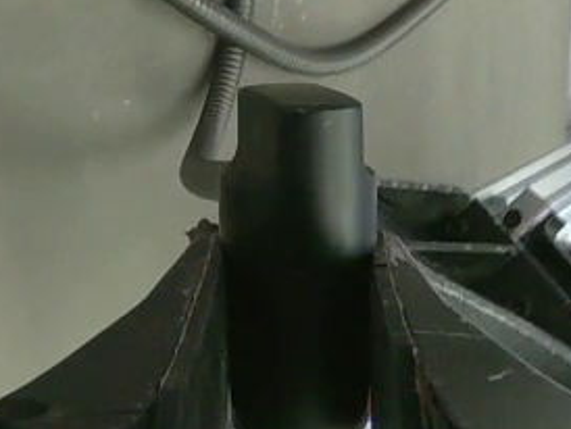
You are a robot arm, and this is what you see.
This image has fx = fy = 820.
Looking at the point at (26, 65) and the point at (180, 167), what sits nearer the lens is the point at (26, 65).
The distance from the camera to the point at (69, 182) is 354 mm.
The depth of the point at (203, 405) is 99 mm.
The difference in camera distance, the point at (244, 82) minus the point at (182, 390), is 340 mm.
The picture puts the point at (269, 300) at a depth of 125 mm.
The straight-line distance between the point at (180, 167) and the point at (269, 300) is 283 mm.
